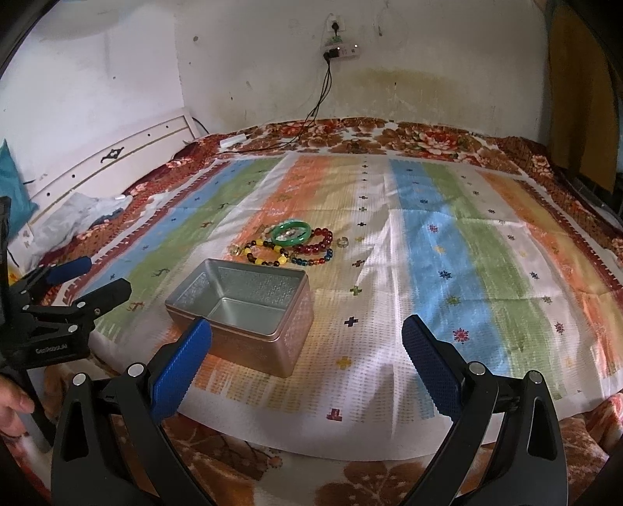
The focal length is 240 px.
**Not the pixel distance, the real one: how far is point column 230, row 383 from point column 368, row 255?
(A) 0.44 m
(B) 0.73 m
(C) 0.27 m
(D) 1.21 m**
C

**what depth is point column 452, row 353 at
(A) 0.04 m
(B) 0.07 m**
B

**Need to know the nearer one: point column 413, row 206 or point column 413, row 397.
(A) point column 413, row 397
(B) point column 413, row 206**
A

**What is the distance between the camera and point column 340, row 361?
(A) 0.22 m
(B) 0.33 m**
A

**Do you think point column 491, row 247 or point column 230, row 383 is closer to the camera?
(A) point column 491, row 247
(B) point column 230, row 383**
B

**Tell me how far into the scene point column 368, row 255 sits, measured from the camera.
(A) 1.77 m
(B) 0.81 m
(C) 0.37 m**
C

